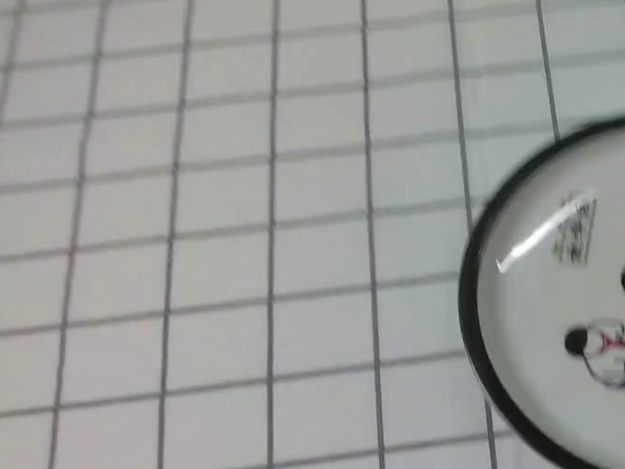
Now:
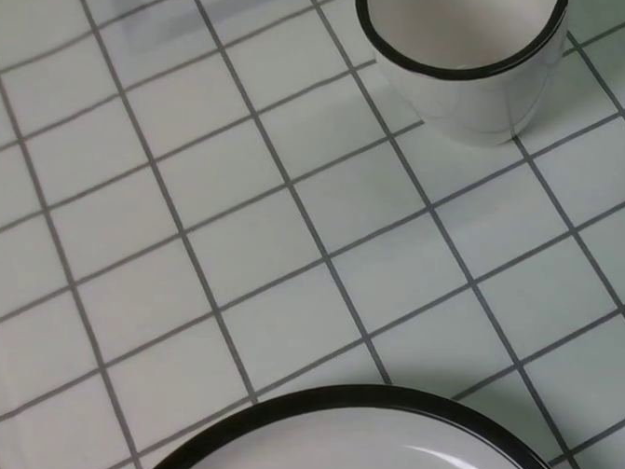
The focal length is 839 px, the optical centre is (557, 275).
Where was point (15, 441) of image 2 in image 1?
[475, 91]
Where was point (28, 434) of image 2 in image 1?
[484, 89]
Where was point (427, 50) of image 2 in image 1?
out of view
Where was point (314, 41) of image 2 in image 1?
out of view
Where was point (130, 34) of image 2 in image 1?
out of view
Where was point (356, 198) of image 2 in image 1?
out of view
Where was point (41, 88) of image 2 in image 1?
out of view
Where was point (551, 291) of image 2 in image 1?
out of view
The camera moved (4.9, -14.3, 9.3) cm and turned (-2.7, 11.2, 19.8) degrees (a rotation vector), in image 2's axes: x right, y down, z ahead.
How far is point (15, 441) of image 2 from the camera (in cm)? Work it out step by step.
Same point in image 1: (475, 91)
Lens distortion: small
Corrected for the turn = (475, 91) rotated by (2.7, -11.2, -19.8) degrees = (236, 110)
Parallax in y = 110 − 441 = -331 px
Pixels from centre = 110 − 275 = -165 px
Depth = (focal length × move down − pixels from centre × move ahead) / parallax = (839 × (-14.3) − (-165) × 9.3) / (-331) = (-11997.7 − (-1534.5)) / (-331) = -10463.2 / (-331) = 31.6 cm
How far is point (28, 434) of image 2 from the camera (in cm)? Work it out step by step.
Same point in image 1: (484, 89)
Lens distortion: small
Corrected for the turn = (484, 89) rotated by (2.7, -11.2, -19.8) degrees = (245, 105)
Parallax in y = 105 − 434 = -329 px
Pixels from centre = 105 − 275 = -170 px
Depth = (focal length × move down − pixels from centre × move ahead) / parallax = (839 × (-14.3) − (-170) × 9.3) / (-329) = (-11997.7 − (-1581)) / (-329) = -10416.7 / (-329) = 31.7 cm
